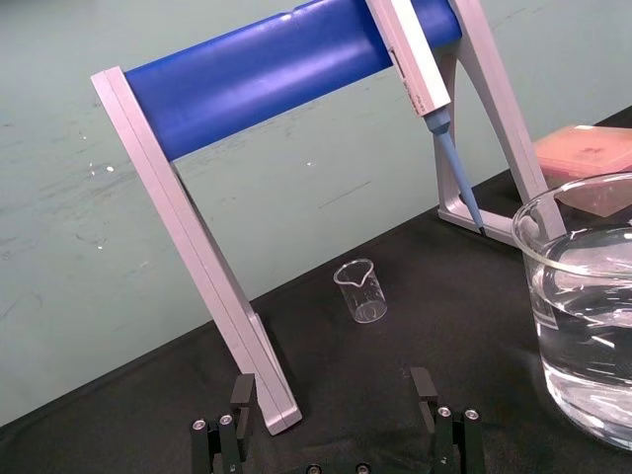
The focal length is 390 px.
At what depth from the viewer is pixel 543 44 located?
781mm

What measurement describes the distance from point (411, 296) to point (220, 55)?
0.256 metres

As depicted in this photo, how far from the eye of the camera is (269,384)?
0.954 feet

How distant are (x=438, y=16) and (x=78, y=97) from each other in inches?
20.08

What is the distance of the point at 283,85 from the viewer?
0.882 ft

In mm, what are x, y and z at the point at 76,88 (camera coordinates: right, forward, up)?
(-344, 549, 211)

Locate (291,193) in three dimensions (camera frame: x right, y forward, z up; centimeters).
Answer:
(-5.1, 72.7, 8.2)

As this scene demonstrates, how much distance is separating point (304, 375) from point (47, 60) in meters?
0.541

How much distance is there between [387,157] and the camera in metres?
0.757

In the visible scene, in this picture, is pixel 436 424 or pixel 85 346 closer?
pixel 436 424

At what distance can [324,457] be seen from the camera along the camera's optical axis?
273mm

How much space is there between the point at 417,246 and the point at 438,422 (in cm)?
29.5

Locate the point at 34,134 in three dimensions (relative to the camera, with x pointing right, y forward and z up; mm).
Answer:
(-409, 556, 147)

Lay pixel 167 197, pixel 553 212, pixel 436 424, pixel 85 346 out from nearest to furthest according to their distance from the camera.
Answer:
1. pixel 436 424
2. pixel 553 212
3. pixel 167 197
4. pixel 85 346

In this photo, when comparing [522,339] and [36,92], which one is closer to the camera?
[522,339]

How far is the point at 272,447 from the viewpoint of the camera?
0.292 meters

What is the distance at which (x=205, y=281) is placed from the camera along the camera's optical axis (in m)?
0.278

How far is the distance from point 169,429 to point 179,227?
191 millimetres

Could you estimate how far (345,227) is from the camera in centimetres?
78.9

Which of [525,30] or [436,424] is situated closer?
[436,424]

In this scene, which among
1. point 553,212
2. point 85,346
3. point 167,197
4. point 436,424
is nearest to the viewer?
point 436,424

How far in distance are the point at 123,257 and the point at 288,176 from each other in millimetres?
323

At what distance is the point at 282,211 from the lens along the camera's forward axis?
736mm
